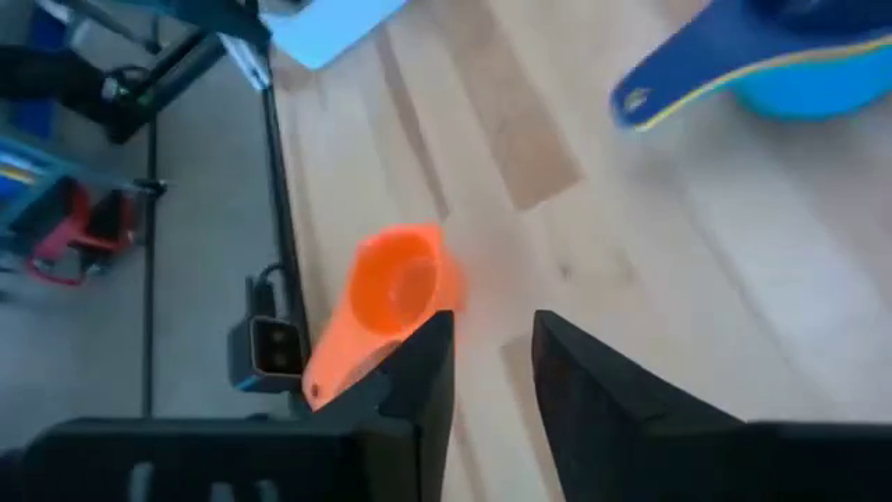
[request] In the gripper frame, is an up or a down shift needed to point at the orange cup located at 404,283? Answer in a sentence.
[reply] You'd move down.
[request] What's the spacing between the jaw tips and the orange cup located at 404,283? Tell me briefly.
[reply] roughly 8.1 in
